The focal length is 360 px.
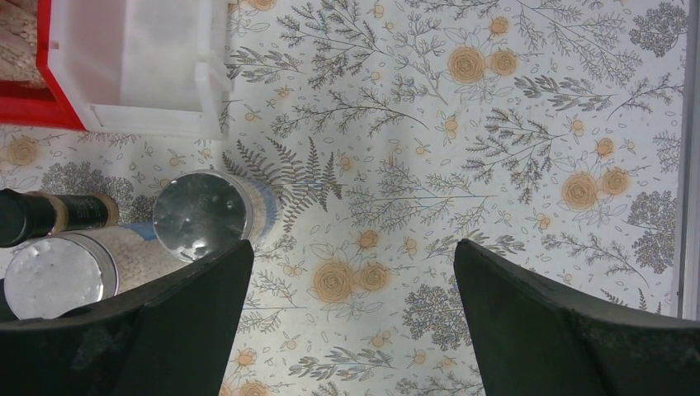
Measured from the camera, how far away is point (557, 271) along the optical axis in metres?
0.381

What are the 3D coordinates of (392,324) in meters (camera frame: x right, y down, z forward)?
(0.041, 0.128, 0.371)

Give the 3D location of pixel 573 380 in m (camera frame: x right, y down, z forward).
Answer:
(0.043, 0.035, 0.068)

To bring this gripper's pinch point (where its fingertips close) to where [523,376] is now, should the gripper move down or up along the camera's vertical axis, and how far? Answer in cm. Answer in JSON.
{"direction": "down", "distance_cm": 2.5}

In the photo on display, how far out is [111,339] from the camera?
65 mm

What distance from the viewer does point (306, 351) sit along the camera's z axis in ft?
1.203

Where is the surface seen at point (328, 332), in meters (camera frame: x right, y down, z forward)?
(-0.025, 0.134, 0.368)

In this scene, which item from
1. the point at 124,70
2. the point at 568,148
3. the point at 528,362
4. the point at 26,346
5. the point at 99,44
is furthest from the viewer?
the point at 568,148

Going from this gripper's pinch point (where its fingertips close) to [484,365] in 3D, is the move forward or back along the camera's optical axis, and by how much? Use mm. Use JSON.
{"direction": "back", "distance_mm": 34}

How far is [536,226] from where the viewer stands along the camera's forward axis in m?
0.380

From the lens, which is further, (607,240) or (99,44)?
(607,240)

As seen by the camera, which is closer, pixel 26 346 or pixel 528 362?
pixel 26 346

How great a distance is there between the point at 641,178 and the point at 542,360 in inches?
16.38

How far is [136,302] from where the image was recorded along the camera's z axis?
82 mm

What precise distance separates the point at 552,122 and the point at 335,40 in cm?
24.6

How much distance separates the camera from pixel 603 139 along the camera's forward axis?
38.4 cm

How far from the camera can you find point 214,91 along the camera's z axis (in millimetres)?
303

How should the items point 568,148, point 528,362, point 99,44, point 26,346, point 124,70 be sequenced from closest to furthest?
point 26,346, point 528,362, point 99,44, point 124,70, point 568,148

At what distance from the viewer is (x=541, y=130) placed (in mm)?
380

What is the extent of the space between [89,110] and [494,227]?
0.400 metres

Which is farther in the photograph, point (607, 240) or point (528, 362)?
point (607, 240)

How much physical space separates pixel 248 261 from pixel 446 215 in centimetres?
26.7

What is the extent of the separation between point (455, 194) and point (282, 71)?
21.9 cm

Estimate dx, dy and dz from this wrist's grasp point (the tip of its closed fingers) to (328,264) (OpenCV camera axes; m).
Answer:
(-0.024, 0.046, 0.218)

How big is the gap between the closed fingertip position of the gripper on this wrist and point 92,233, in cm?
18.3

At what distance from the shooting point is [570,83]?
0.381 metres

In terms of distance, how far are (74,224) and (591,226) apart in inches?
19.67
